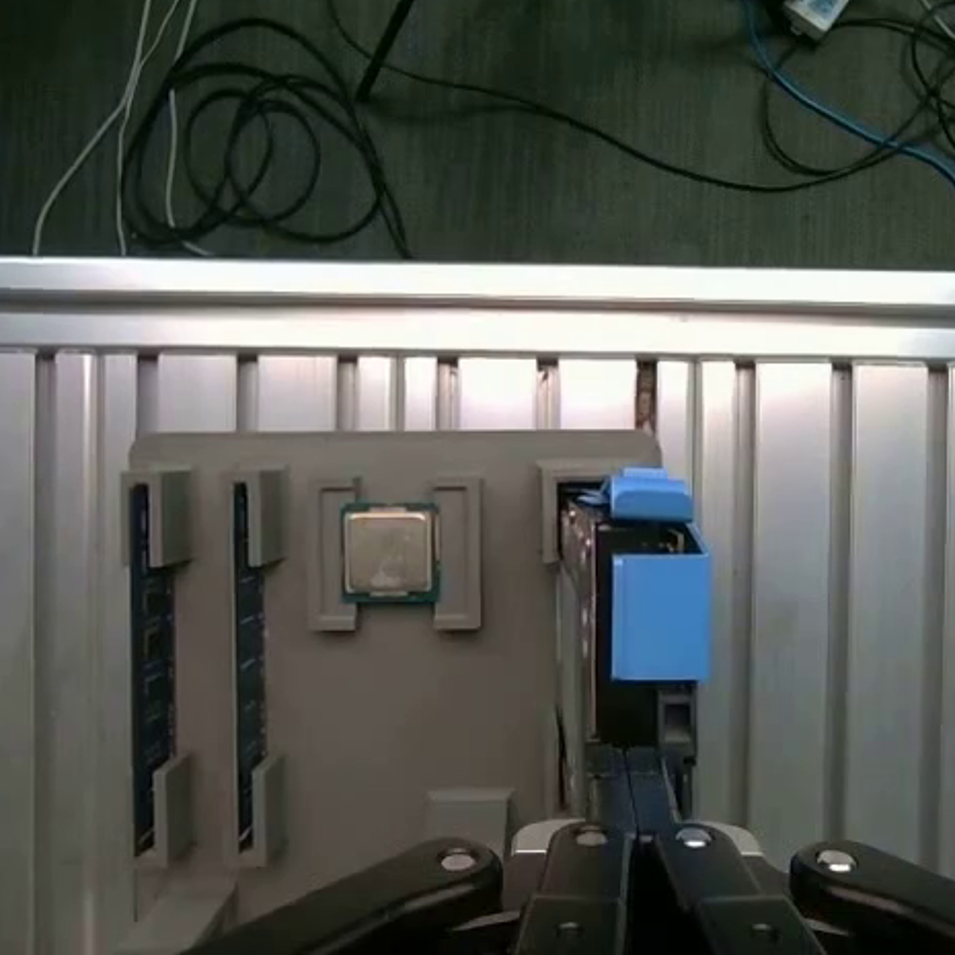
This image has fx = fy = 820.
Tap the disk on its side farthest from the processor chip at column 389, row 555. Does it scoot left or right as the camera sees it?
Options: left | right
left

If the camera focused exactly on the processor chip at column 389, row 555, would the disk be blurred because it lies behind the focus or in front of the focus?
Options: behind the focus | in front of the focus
in front of the focus

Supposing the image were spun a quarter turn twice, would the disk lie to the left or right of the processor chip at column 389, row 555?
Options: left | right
left

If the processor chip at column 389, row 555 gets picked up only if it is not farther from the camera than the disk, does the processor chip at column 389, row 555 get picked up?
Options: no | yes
no

